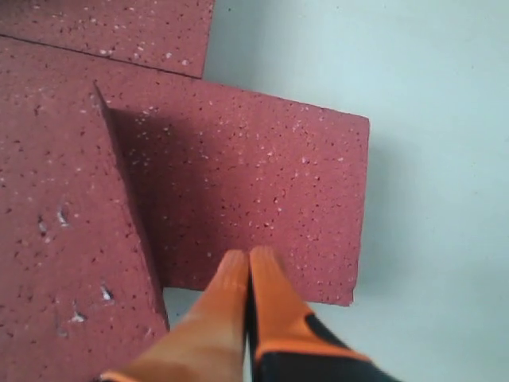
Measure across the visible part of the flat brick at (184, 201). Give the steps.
Actual size ≈ 11.6 cm
Edges: (168, 285), (209, 84)
Size in the image = √((209 − 168)² + (285 − 84)²) = 205 px
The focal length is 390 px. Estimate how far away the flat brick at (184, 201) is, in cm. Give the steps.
Distance = focal length × actual size ÷ size in the image = 390 × 11.6 ÷ 205 = 22.1 cm
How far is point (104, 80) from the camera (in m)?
0.217
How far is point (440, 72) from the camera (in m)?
0.328
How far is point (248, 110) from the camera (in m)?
0.233
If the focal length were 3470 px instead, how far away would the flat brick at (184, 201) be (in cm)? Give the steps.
Distance = focal length × actual size ÷ size in the image = 3470 × 11.6 ÷ 205 = 196.4 cm
